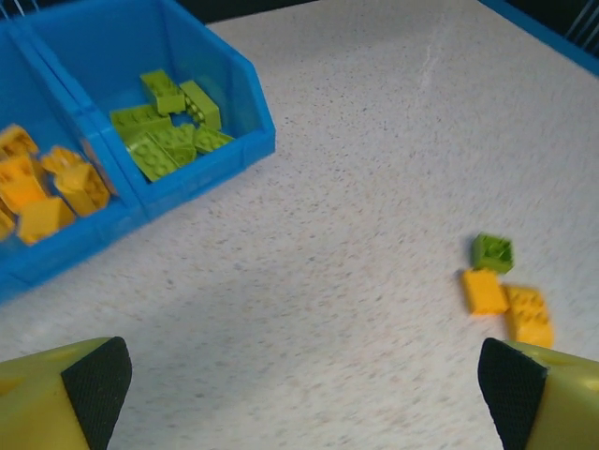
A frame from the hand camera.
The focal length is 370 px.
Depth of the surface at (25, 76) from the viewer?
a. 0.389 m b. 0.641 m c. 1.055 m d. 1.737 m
a
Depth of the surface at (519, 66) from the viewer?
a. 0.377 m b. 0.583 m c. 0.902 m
b
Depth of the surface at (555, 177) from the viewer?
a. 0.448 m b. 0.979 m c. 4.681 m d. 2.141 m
a
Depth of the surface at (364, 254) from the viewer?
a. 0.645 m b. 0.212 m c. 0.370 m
c
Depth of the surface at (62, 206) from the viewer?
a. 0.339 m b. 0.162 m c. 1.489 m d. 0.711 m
a
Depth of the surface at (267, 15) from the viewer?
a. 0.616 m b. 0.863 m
a
